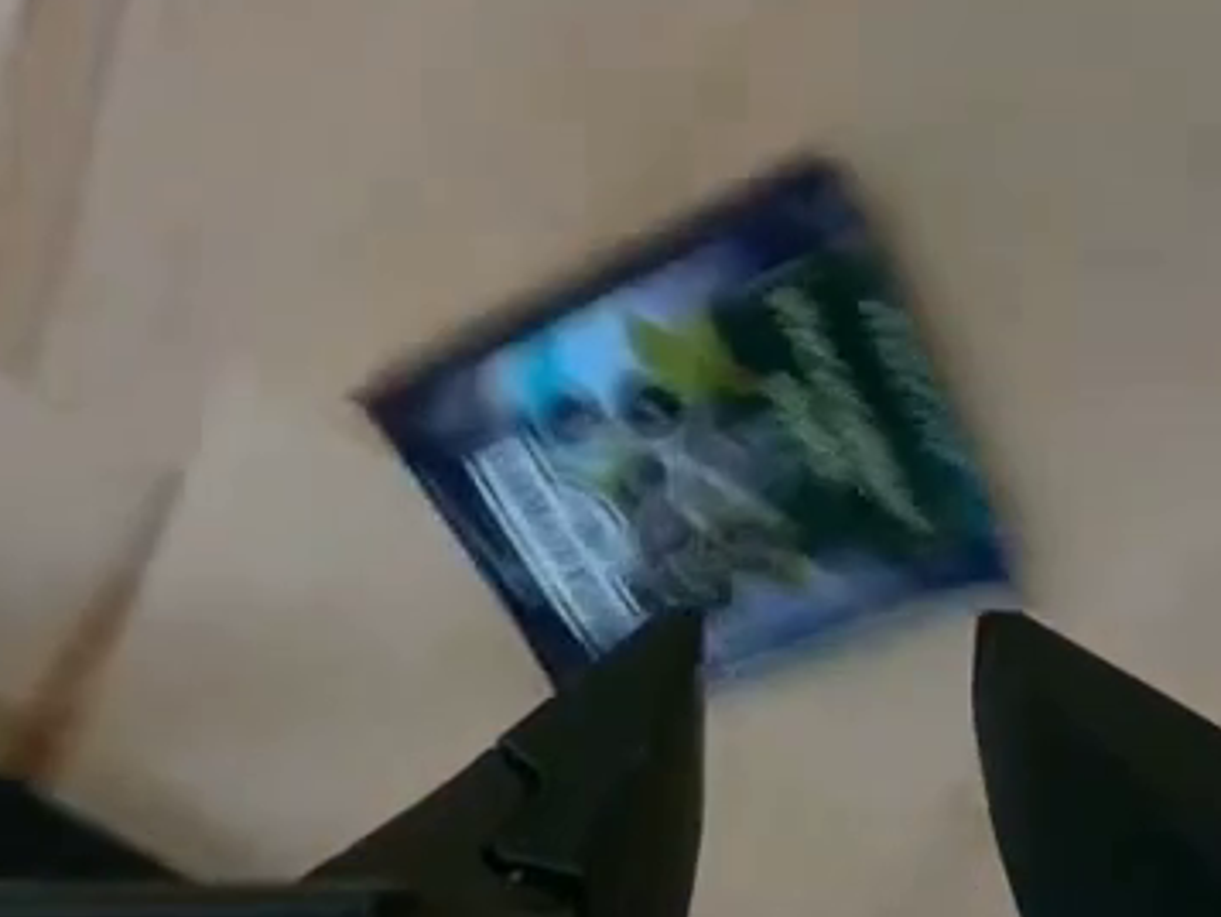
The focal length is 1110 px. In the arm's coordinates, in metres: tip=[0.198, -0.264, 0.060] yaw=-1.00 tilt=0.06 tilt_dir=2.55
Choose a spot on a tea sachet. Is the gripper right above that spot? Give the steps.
Tea sachet: pixel (692, 480)
Where the gripper would land: (852, 482)
Error right in the picture ≈ -0.023 m
Error up in the picture ≈ -0.001 m
Picture right, in the arm's axes = (cos(yaw), sin(yaw)) = (cos(-1.00), sin(-1.00)) = (0.540, -0.841)
Picture up, in the arm's axes = (-sin(yaw), cos(yaw)) = (0.841, 0.540)
Move = error right × picture right + error up × picture up = -0.023 × (0.540, -0.841) + (-0.001) × (0.841, 0.540) = (-0.013, 0.019) m
Goal = tip + move = (0.198, -0.264) + (-0.013, 0.019) = (0.185, -0.245) m
Length of the move = √((-0.013)² + 0.019²) = 0.023 m
Lined up (within 0.02 m)? 0.023 ≥ 0.02, so no
